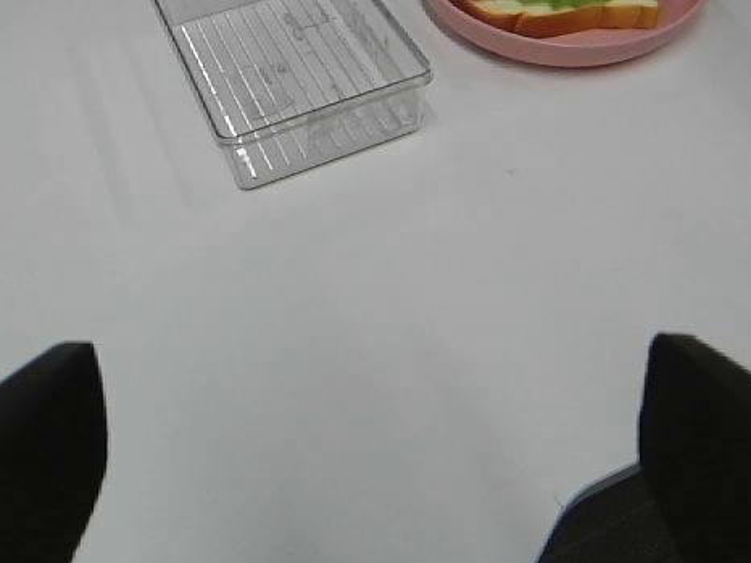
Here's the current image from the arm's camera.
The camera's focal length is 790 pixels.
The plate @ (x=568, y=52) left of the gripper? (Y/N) N
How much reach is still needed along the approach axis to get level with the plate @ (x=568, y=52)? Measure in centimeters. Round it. 41
